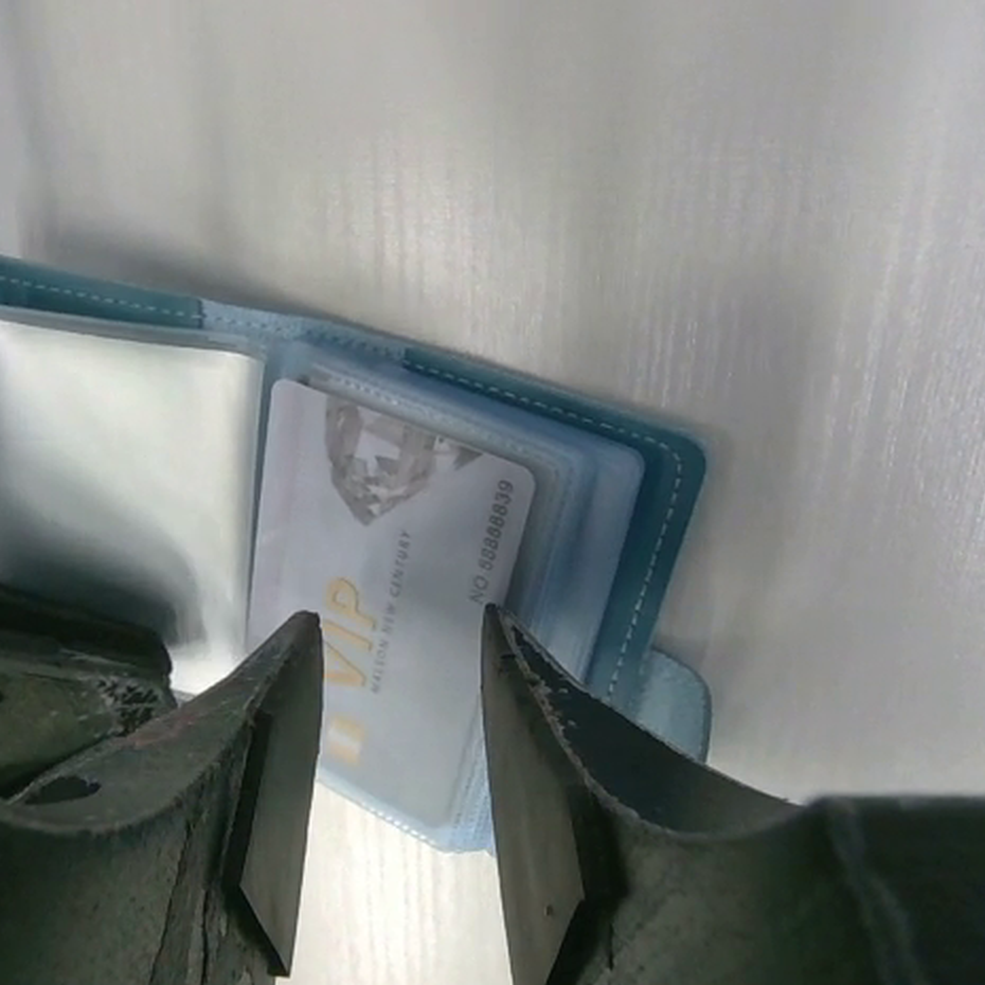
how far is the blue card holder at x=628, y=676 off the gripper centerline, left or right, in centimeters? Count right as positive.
4.1
